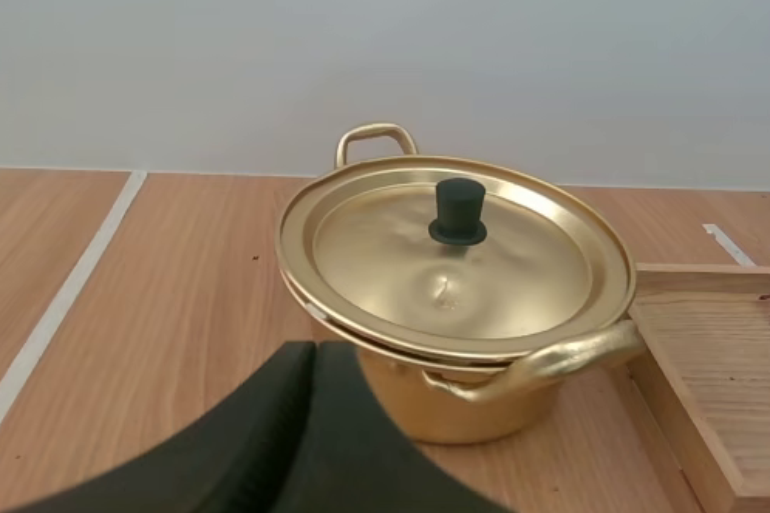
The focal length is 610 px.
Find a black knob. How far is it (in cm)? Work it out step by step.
Location: (459, 197)
Opposite edges: (457, 178), (457, 244)
Span in the image = 244 - 178 = 66 px
Real span ~ 3.1 cm
Distance from the camera = focal length * real span / span in the image = 610 * 3.1 / 66 = 28.7 cm
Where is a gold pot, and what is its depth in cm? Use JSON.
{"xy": [481, 288], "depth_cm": 26.2}
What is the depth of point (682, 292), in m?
0.374
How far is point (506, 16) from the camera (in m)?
0.439
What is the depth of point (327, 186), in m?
0.328
